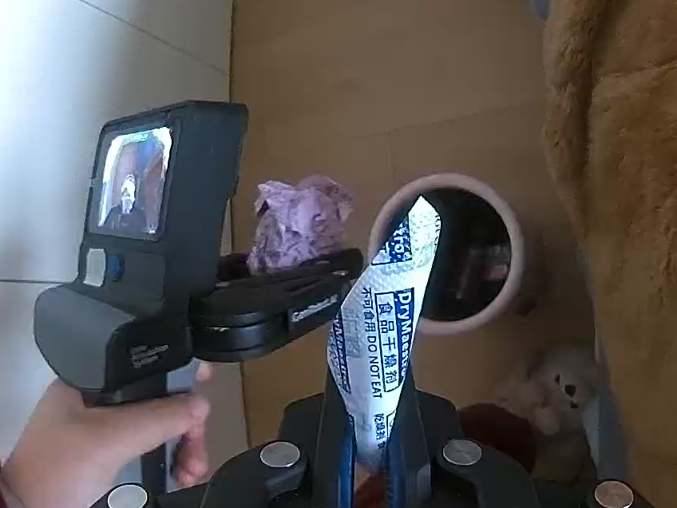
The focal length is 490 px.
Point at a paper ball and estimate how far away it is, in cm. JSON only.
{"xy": [299, 227], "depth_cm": 26.7}
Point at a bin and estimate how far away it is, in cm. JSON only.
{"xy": [515, 259], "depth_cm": 49.6}
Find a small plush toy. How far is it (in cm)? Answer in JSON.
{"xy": [555, 386], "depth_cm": 60.6}
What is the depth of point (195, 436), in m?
0.202
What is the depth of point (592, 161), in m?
0.221
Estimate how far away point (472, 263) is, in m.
0.664
